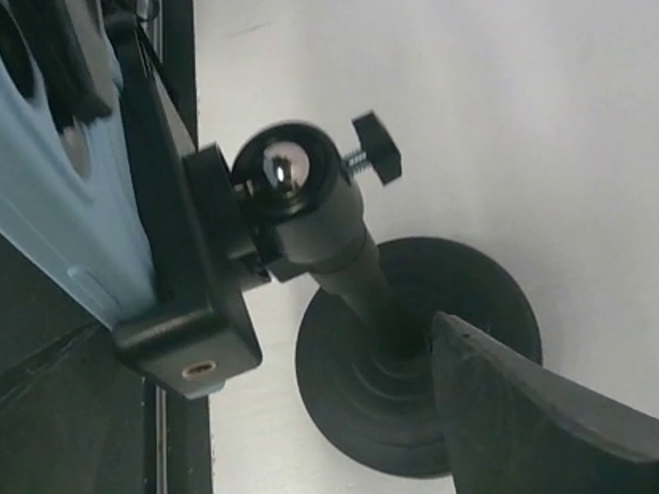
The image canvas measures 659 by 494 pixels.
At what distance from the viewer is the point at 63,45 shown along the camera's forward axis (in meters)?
0.089

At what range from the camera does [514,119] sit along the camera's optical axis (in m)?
0.328

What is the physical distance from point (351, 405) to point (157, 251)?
181 mm

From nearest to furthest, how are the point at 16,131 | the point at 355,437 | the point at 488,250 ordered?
the point at 16,131, the point at 355,437, the point at 488,250

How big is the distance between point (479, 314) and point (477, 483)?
16.8 cm

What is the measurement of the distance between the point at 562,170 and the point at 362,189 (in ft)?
0.326

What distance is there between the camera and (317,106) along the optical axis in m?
0.374

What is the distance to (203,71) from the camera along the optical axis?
42.1 centimetres

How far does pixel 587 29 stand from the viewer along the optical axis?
0.335 meters

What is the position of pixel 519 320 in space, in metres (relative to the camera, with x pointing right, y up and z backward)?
(0.081, -0.032, -0.274)

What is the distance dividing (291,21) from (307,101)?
0.224 ft

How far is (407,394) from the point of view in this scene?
0.907 ft

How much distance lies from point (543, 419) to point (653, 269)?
21.7 cm

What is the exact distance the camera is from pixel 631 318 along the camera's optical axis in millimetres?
272

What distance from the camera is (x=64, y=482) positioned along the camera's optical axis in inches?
4.27

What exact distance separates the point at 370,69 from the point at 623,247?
172 millimetres

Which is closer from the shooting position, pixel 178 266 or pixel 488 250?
pixel 178 266

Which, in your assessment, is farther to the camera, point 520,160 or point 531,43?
point 531,43

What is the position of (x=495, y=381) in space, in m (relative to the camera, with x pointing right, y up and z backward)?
(0.028, -0.023, -0.109)

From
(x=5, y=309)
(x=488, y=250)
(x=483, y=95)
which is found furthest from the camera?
(x=5, y=309)

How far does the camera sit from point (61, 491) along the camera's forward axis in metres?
0.108

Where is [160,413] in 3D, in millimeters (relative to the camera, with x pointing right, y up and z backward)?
(-90, -89, -326)

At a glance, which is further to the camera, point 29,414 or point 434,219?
point 434,219
